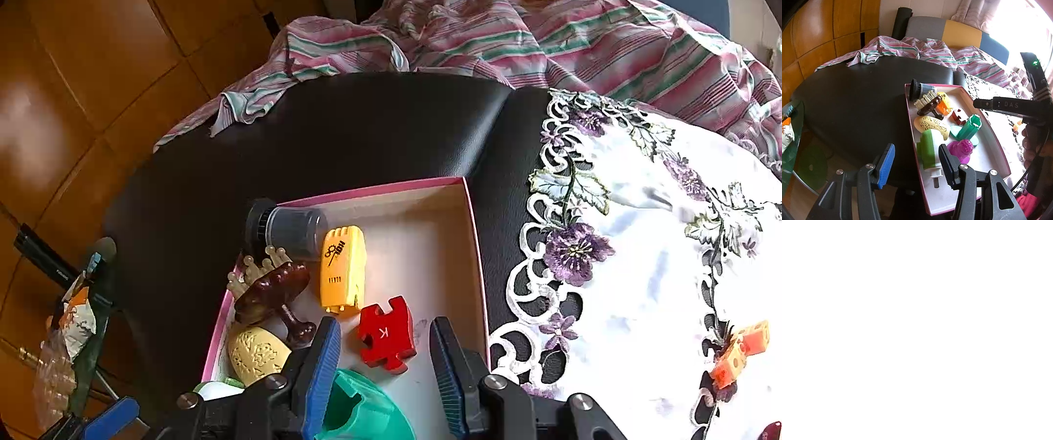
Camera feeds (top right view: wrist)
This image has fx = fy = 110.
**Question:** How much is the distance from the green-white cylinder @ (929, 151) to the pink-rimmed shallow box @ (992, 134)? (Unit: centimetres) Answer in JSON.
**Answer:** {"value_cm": 17.8}

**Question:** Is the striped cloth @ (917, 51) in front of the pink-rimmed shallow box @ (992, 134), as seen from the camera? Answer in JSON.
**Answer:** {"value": false}

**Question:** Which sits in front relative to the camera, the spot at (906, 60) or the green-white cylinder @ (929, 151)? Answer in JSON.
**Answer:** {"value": "green-white cylinder @ (929, 151)"}

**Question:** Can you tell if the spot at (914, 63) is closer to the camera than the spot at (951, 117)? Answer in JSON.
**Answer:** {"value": false}

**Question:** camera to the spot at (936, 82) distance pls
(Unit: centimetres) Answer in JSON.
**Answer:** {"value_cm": 39.0}

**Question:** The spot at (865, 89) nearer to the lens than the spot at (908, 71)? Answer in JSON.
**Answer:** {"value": true}

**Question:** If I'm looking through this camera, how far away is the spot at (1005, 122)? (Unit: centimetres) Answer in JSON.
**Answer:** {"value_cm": 29.2}

